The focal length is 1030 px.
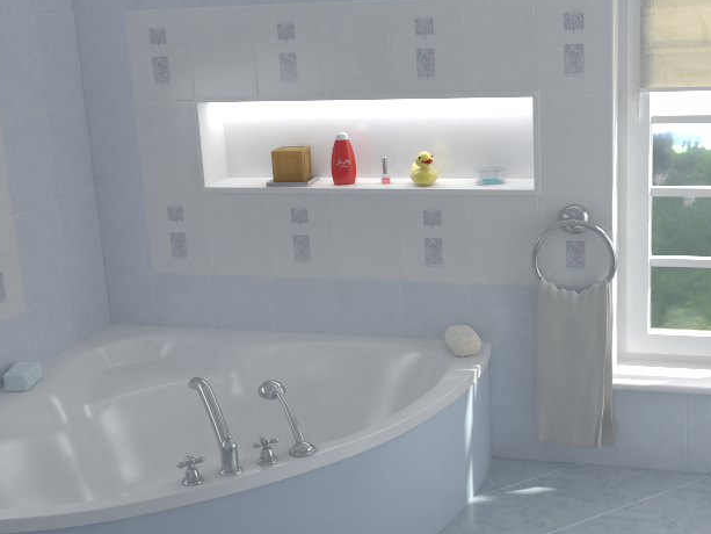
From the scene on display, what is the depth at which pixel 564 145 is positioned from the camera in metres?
3.42

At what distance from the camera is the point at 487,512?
3.41 m

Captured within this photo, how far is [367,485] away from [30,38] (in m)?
1.95

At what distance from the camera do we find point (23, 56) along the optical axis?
11.9 feet

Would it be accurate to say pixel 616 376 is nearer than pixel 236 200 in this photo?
Yes

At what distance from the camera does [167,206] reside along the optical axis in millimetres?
3969

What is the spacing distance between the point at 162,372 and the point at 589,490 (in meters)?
1.60

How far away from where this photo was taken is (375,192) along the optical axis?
3.68m

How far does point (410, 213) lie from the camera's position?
366 cm

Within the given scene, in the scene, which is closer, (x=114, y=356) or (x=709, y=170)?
(x=709, y=170)

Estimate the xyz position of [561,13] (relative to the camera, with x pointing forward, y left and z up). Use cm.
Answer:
(331, -67, 83)

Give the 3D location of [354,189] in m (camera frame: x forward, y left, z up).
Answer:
(3.70, 0.00, 0.28)

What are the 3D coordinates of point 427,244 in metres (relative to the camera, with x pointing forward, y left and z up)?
(3.67, -0.26, 0.08)

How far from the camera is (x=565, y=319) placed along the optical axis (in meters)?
3.51

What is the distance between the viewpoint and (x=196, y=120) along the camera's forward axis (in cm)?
383

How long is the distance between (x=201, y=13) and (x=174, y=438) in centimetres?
152

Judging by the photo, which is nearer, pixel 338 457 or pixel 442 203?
pixel 338 457

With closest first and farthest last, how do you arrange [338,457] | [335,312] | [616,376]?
[338,457] → [616,376] → [335,312]

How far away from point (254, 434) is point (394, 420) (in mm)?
834

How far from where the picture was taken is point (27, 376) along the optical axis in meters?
3.52

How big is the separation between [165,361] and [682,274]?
6.40 feet

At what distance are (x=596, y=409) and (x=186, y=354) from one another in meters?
1.55

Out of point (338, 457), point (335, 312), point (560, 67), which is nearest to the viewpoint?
point (338, 457)
